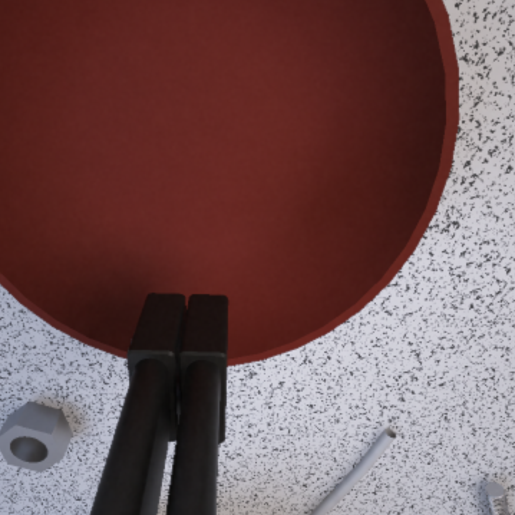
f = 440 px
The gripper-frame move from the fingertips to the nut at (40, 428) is 6.7 cm left, 7.7 cm down and 3.9 cm forward.
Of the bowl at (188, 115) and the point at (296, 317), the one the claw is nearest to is the point at (296, 317).
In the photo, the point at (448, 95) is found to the right of the gripper.
